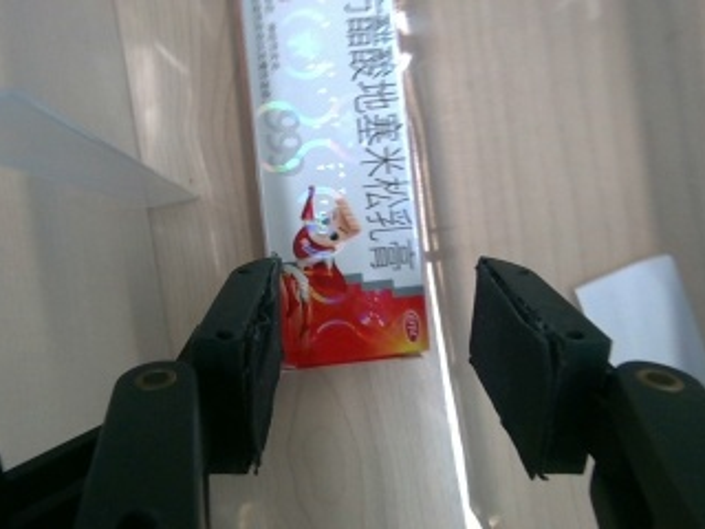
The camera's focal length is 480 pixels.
the spot at pixel (170, 230)–the spot at pixel (695, 128) distance (centimeters)	17.2
the spot at pixel (82, 25)–the spot at pixel (584, 448) distance (centimeters)	17.2
the spot at pixel (463, 408)–the spot at pixel (245, 499) distance (centimeters)	7.5
distance camera to the spot at pixel (82, 25) (centimeters)	14.4
range to the spot at pixel (695, 128) (centimeters)	15.8
